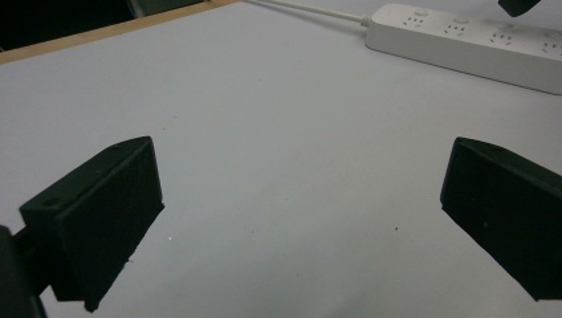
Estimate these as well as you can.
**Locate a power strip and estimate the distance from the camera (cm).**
465,40, 29 cm

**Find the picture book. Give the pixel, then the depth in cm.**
No picture book in view.

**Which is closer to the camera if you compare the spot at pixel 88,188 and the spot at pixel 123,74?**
The spot at pixel 88,188.

